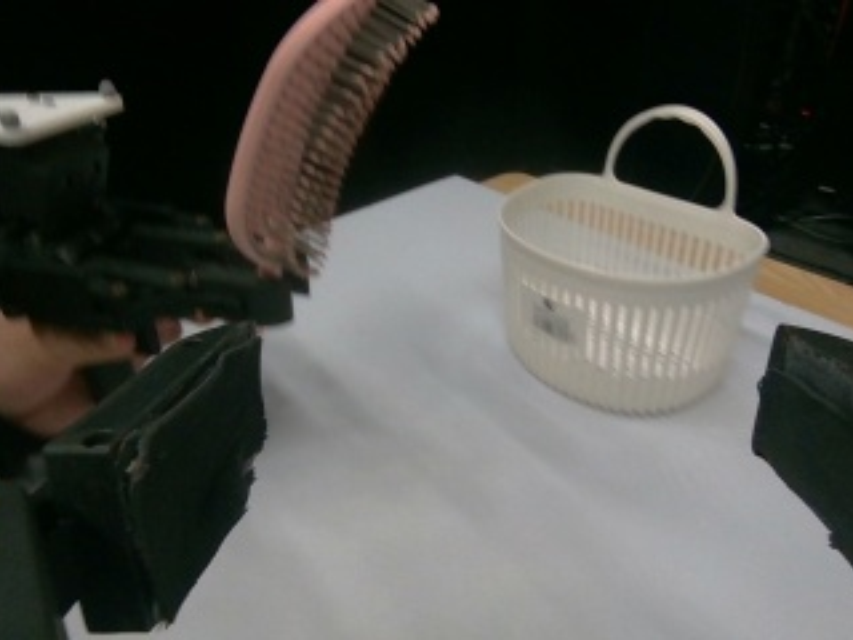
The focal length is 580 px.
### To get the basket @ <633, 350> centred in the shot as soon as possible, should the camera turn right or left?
right

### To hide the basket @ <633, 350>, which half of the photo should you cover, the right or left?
right

